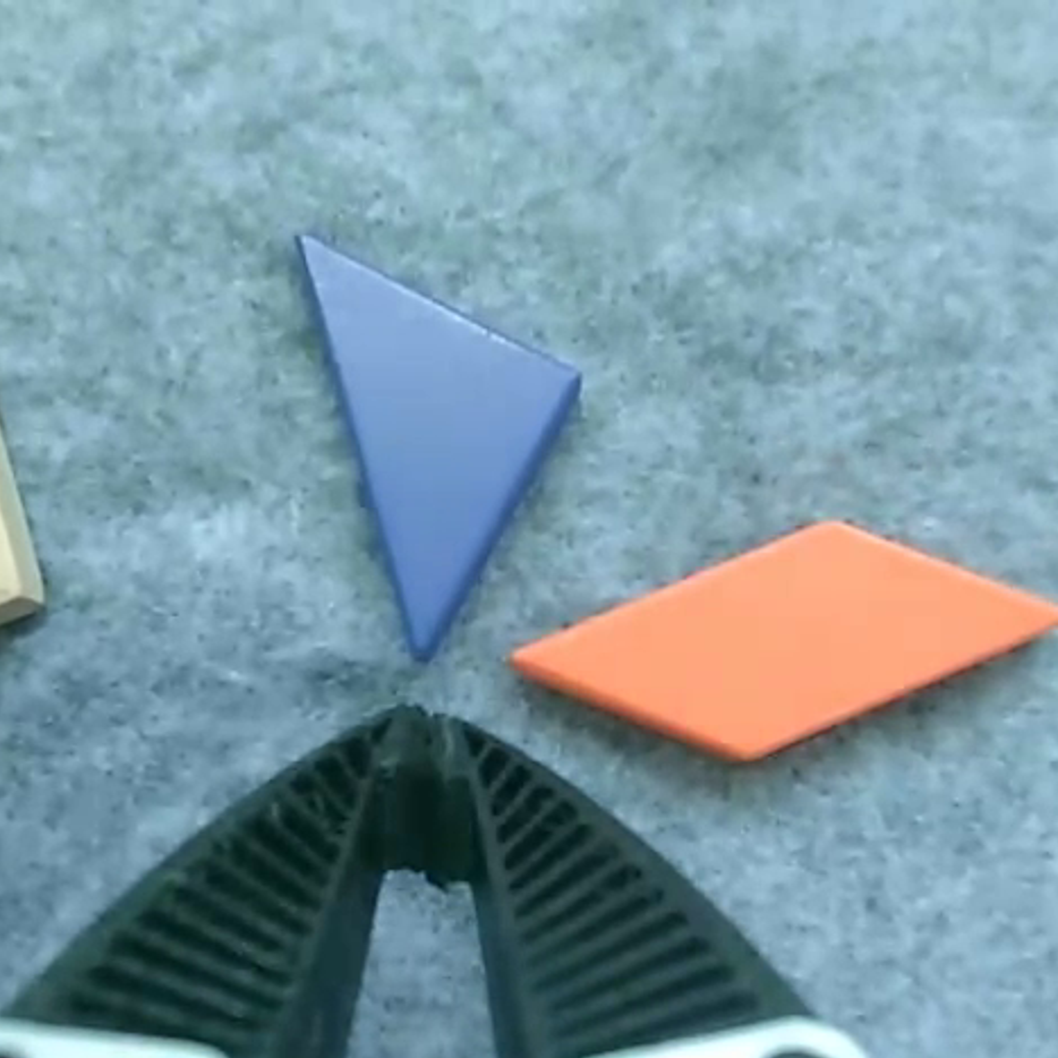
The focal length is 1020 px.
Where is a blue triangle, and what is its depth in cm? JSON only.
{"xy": [433, 417], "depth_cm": 15.0}
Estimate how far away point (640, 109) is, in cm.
17.1
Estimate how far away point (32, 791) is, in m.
0.145
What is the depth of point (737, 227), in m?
0.166
